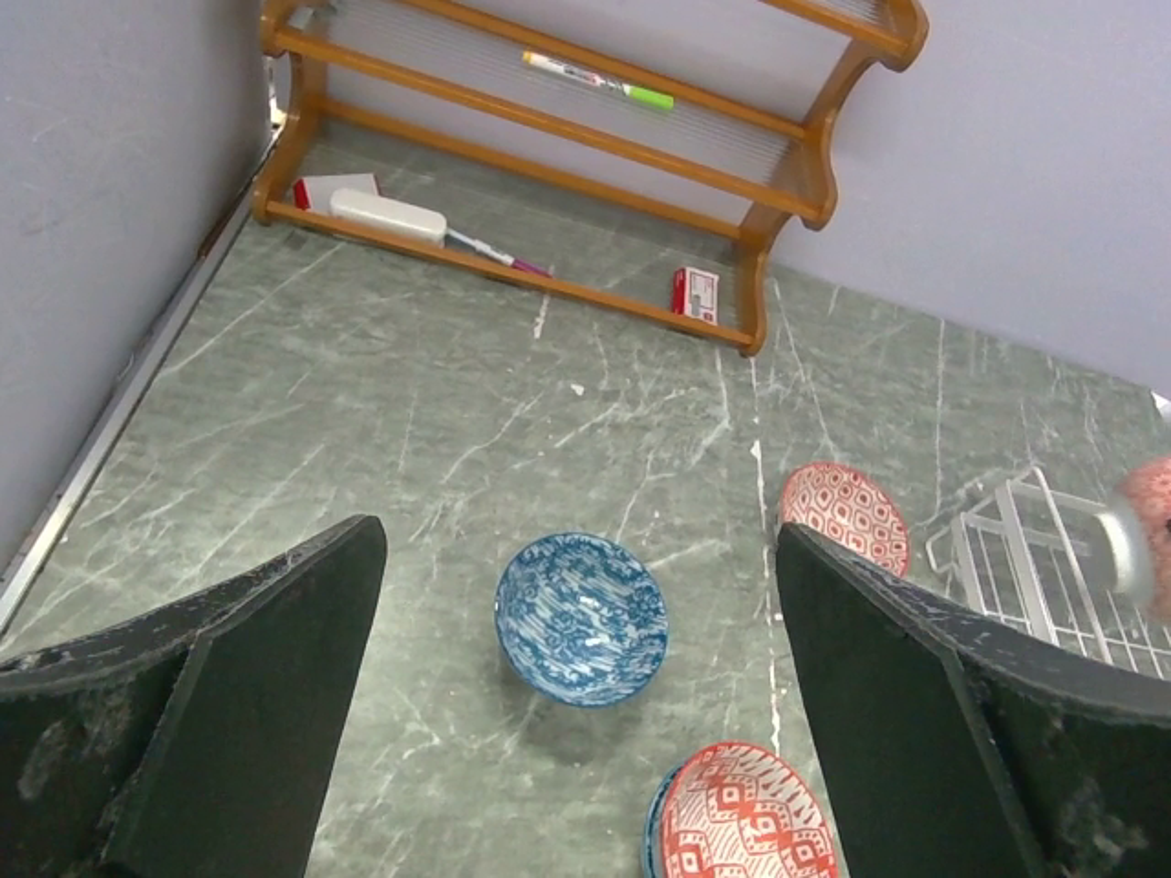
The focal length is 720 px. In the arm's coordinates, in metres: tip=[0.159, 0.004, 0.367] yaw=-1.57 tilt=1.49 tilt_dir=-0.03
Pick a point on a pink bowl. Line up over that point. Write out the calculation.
Pink bowl: at (741, 818)
Spot straight below the gripper: (405, 800)
Offset right in the image ≈ 0.208 m
Offset up in the image ≈ -0.003 m
Image right, in the arm's axes = (cos(yaw), sin(yaw)) = (cos(-1.57), sin(-1.57)) = (0.001, -1.000)
Image up, in the arm's axes = (-sin(yaw), cos(yaw)) = (1.000, 0.001)
Move = offset right · image right + offset up · image up = 0.208 · (0.001, -1.000) + (-0.003) · (1.000, 0.001) = (-0.003, -0.208) m
Goal = tip + move = (0.159, 0.004) + (-0.003, -0.208) = (0.156, -0.204) m
Distance to move = √((-0.003)² + (-0.208)²) = 0.208 m
Already lined up (within 0.02 m)? 0.208 ≥ 0.02, so no
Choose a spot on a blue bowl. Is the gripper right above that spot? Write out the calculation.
Blue bowl: at (579, 602)
Spot straight below the gripper: (405, 800)
Offset right in the image ≈ 0.102 m
Offset up in the image ≈ 0.135 m
Image right, in the arm's axes = (cos(yaw), sin(yaw)) = (cos(-1.57), sin(-1.57)) = (0.001, -1.000)
Image up, in the arm's axes = (-sin(yaw), cos(yaw)) = (1.000, 0.001)
Move = offset right · image right + offset up · image up = 0.102 · (0.001, -1.000) + 0.135 · (1.000, 0.001) = (0.135, -0.102) m
Goal = tip + move = (0.159, 0.004) + (0.135, -0.102) = (0.294, -0.098) m
Distance to move = √(0.135² + (-0.102)²) = 0.169 m
Lined up (within 0.02 m)? 0.169 ≥ 0.02, so no
